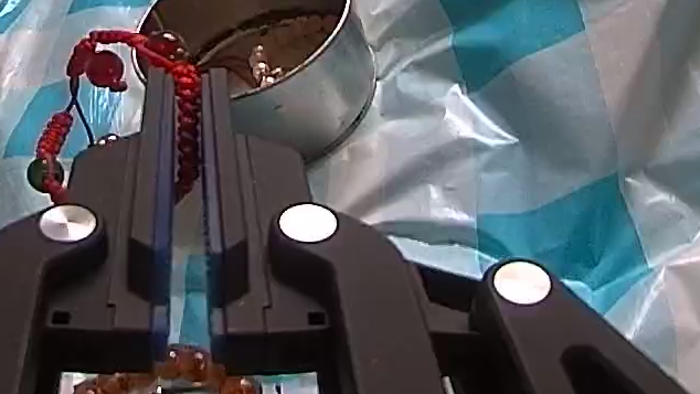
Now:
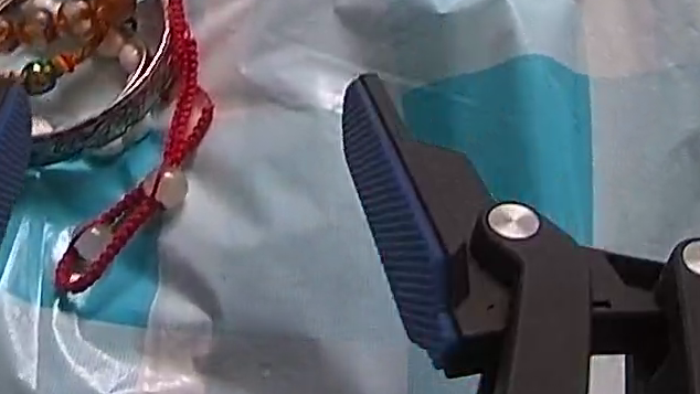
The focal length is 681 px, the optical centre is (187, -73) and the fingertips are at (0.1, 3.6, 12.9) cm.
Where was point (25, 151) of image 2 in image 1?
out of view
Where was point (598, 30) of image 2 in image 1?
[694, 388]
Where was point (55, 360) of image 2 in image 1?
out of view
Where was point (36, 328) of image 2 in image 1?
out of view
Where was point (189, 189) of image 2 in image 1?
out of view
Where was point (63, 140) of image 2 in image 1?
out of view
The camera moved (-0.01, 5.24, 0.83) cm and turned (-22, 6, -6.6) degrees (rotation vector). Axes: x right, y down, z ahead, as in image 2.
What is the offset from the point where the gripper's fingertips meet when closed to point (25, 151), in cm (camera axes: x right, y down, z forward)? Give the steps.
Same point in image 1: out of view, so can't triangulate
Estimated depth ~ 11.4 cm
Right of the camera ~ -2.9 cm
Down from the camera ~ 4.0 cm
From the fingertips = (right, down, depth) - fingertips = (-2.9, 4.0, 11.4) - (0.1, 3.6, 12.9) = (-3.0, 0.4, -1.5) cm
Between the fingers? maybe
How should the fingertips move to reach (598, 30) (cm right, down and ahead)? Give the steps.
Same point in image 1: (694, 388)
Lens distortion: too large to triangulate
Estimated depth ~ 14.0 cm
Right of the camera ~ 9.8 cm
Down from the camera ~ 2.5 cm
From the fingertips = (right, down, depth) - fingertips = (9.8, 2.5, 14.0) - (0.1, 3.6, 12.9) = (9.7, -1.1, 1.1) cm
Between the fingers? no
